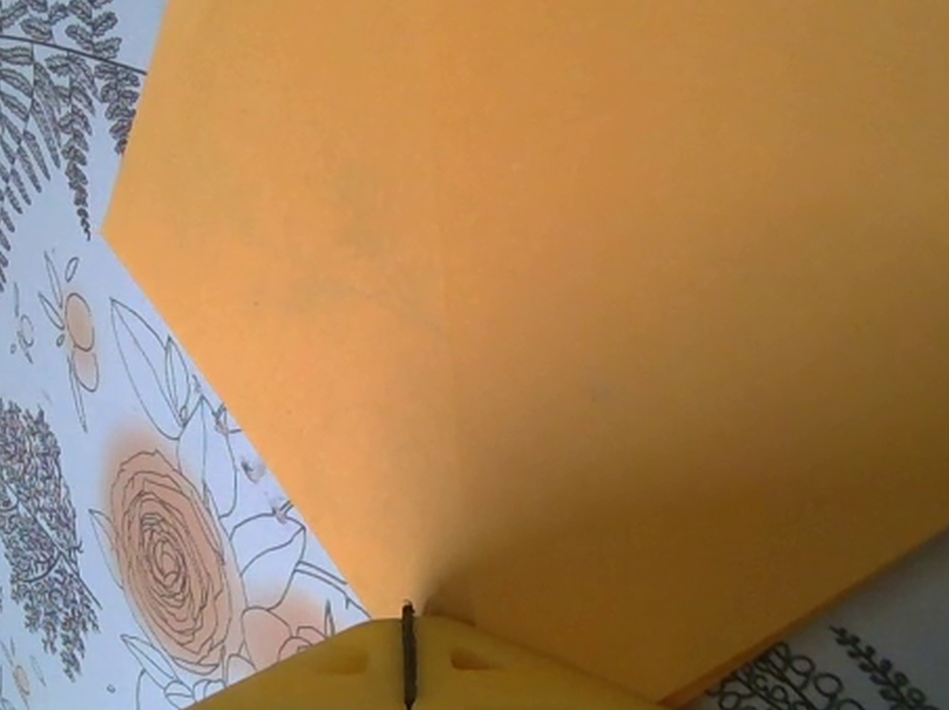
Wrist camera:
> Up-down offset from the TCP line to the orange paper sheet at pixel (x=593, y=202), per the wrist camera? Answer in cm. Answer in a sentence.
For the arm to point straight at the orange paper sheet, its up/down shift in the gripper's own frame is 5.4 centimetres up.
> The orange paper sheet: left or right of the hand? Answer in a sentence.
Aligning the TCP with the orange paper sheet requires a shift to the right.
